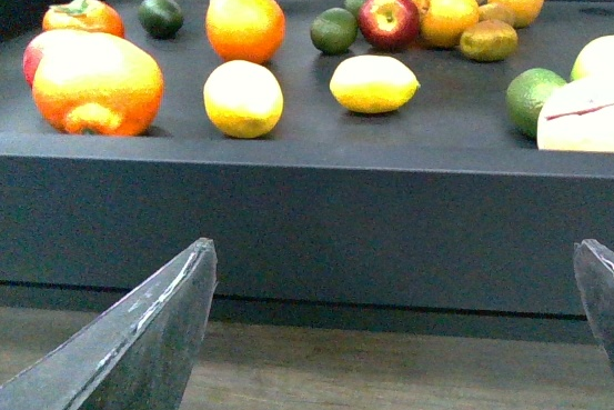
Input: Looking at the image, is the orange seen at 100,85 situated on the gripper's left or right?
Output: It's left for the orange seen at 100,85.
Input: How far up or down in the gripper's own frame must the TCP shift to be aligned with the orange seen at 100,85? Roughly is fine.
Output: Move the gripper 5 centimeters down.
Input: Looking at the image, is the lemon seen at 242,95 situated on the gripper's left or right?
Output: It's left for the lemon seen at 242,95.
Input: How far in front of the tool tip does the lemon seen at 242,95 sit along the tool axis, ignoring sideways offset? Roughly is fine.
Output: Something like 26 centimeters.
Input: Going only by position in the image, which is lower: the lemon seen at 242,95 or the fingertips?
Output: The fingertips are lower in the image.
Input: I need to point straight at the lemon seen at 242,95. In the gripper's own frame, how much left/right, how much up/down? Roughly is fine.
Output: Move 10 centimeters left and 7 centimeters down.
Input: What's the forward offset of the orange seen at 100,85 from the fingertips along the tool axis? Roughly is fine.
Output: 24 centimeters.
